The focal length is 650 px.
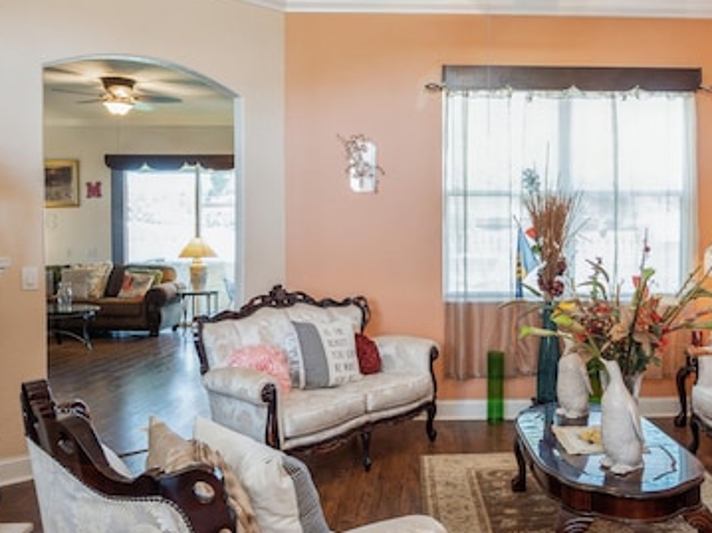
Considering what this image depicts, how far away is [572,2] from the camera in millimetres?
4408

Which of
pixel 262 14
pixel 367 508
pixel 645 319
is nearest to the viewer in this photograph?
pixel 645 319

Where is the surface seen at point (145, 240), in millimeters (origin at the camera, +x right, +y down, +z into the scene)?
(-2911, -387, 9890)

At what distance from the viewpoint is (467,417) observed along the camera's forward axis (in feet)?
15.6

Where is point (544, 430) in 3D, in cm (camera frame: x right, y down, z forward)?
(88, 76, 294)

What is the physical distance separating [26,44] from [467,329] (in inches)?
126

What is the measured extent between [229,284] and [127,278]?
1.30m

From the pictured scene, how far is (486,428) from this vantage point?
4481 mm

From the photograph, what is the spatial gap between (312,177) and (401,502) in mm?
2382

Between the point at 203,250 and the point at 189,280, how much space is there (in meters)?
0.61

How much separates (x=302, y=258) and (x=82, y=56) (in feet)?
6.02

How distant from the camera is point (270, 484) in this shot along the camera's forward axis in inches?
64.1

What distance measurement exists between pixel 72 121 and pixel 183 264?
8.15ft

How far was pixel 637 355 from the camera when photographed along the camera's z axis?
2428mm

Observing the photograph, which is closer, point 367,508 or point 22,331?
point 367,508

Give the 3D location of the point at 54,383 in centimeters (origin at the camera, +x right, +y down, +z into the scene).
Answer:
(-264, 103, 642)

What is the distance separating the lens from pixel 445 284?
469 centimetres

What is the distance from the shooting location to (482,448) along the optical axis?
4072 millimetres

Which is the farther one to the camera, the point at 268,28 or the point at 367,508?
the point at 268,28

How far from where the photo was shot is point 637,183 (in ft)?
14.6

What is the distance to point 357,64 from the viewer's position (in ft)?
15.4

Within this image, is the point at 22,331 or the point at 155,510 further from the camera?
the point at 22,331

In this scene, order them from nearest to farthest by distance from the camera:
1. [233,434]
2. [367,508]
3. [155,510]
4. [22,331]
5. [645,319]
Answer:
[155,510]
[233,434]
[645,319]
[367,508]
[22,331]
